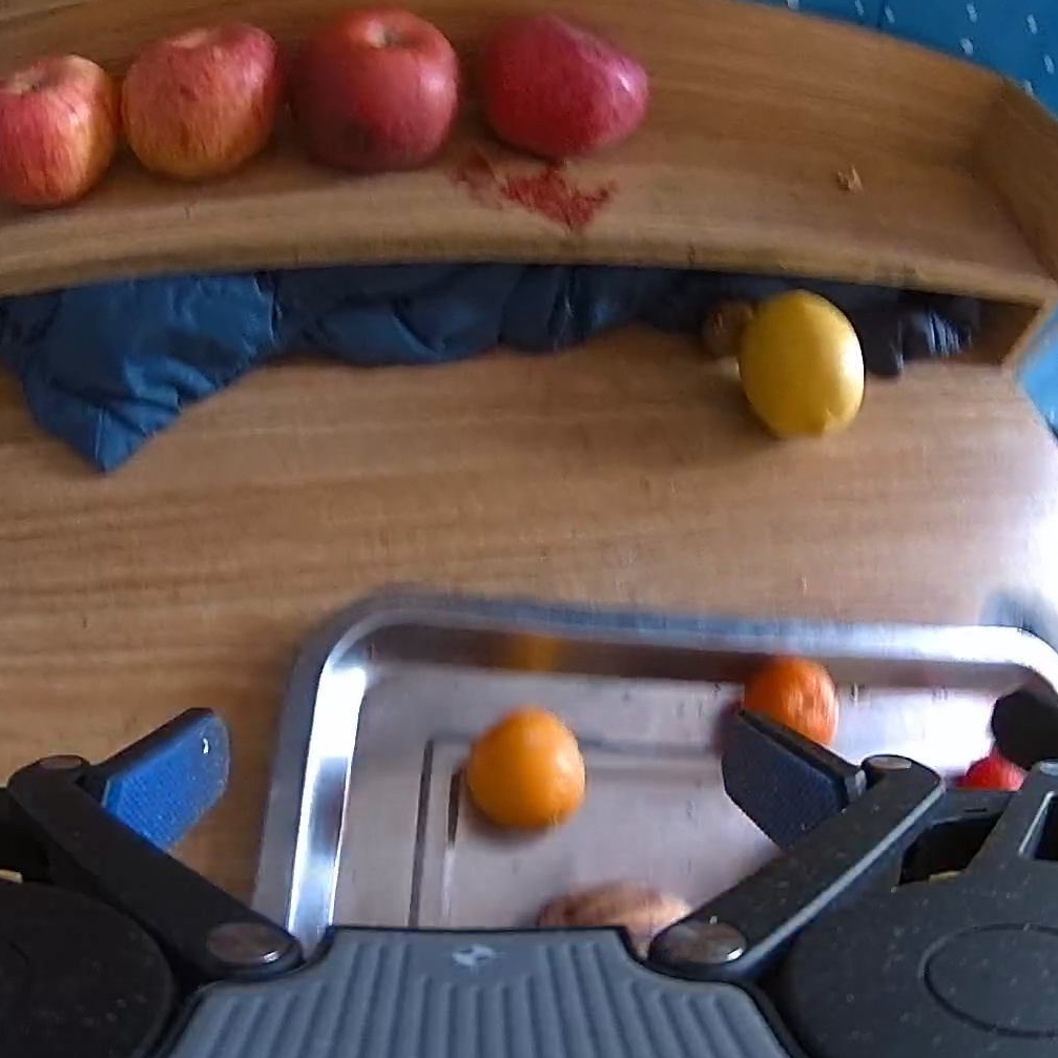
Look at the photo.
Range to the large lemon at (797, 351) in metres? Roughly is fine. 0.29 m.
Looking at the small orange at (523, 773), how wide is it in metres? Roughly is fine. 0.03 m.
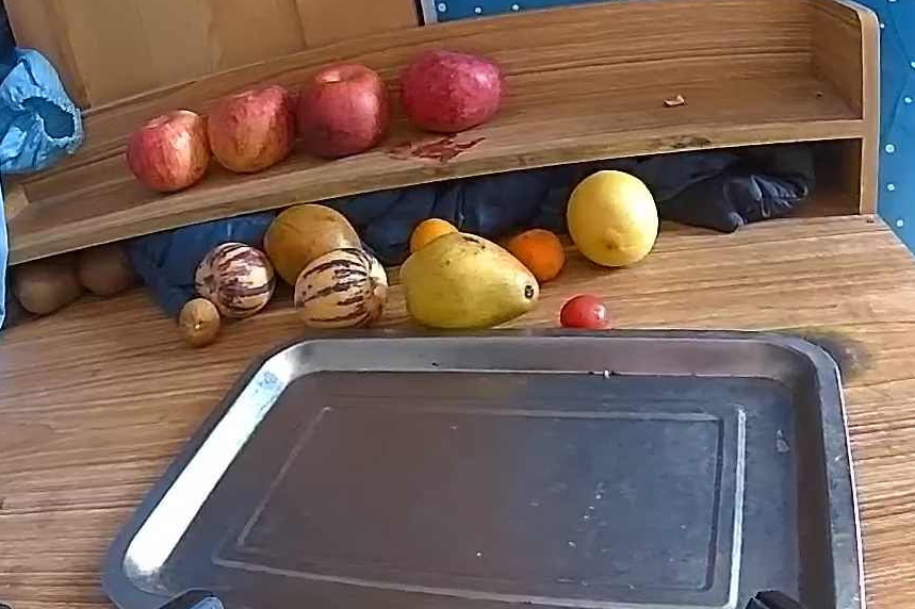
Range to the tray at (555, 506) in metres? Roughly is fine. 0.33 m.
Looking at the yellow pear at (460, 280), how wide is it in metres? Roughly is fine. 0.05 m.
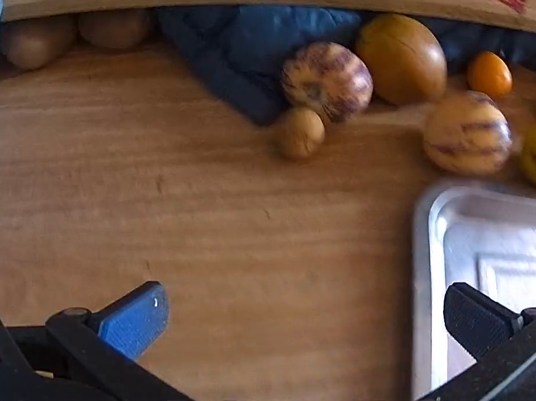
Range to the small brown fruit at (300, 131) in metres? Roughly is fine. 0.24 m.
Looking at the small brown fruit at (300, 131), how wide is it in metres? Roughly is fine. 0.03 m.
